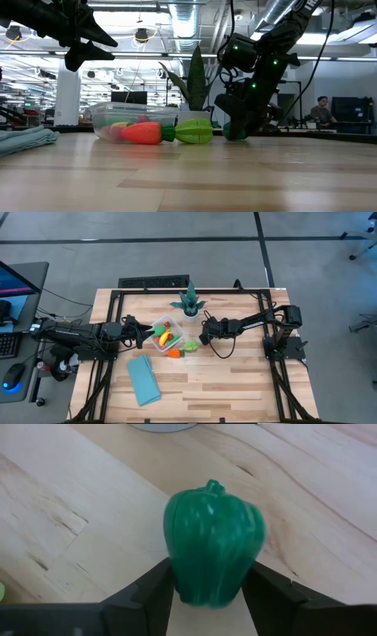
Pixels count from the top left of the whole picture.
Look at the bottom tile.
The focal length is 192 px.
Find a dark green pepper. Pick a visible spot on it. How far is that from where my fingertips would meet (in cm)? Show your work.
Where the fingertips would meet: pixel (208, 563), depth ≈ 10.9 cm
Dark green pepper: pixel (211, 549), depth ≈ 7.3 cm
Forward = object depth − fingertip depth = 7.3 − 10.9 = -3.6 cm
Right of the fingertips ≈ -0.2 cm
Down from the fingertips ≈ -1.2 cm
Distance = √(forward² + right² + down²) = √((-3.6)² + (-0.2)² + (-1.2)²) = 3.8 cm
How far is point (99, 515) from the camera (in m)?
0.121
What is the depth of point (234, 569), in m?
0.076
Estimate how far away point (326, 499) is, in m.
0.122
